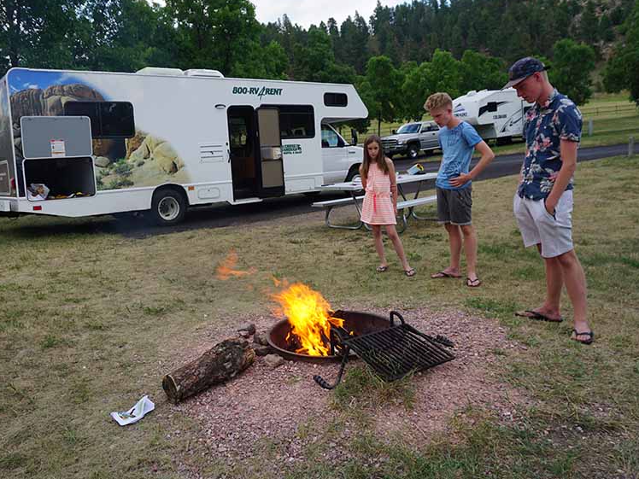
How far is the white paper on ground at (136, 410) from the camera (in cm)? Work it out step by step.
Edge pixels: (114, 421), (153, 402)
Real size: about 26.2 cm
Size in pixels = sqrt((153 - 114)^2 + (421 - 402)^2) = 43 px
Focal length: about 500 px
Depth = focal length * real size / size in pixels = 500 * 26.2 / 43 = 304.7 cm
